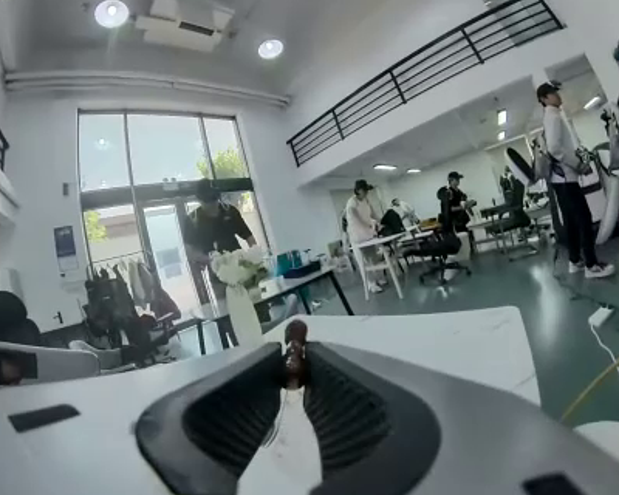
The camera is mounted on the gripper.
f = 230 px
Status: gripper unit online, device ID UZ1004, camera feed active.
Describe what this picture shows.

A gripper holds a small brown object above a white surface in a bright, high-ceilinged workspace where several people in caps stand near tables and chairs.

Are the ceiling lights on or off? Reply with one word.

On

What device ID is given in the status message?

The device ID is UZ1004.

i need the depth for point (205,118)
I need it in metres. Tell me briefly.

It's roughly 4.66 metres from the lens.

